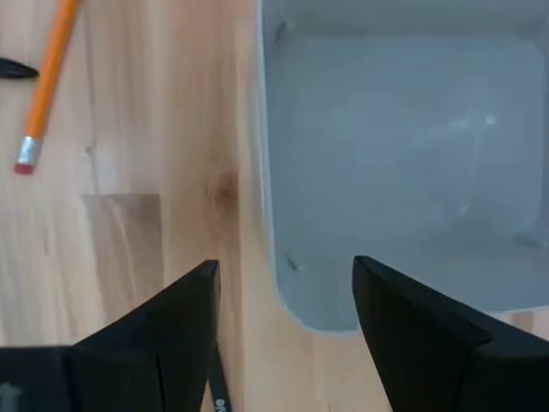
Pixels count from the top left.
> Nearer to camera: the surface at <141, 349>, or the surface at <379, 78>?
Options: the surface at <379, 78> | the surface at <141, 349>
the surface at <141, 349>
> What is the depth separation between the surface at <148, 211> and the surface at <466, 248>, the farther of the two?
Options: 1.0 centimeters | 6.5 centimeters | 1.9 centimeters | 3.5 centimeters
3.5 centimeters
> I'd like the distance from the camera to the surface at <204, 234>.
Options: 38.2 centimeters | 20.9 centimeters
20.9 centimeters
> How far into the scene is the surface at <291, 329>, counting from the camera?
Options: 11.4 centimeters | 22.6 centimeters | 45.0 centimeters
22.6 centimeters
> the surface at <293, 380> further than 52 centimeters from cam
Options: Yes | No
No
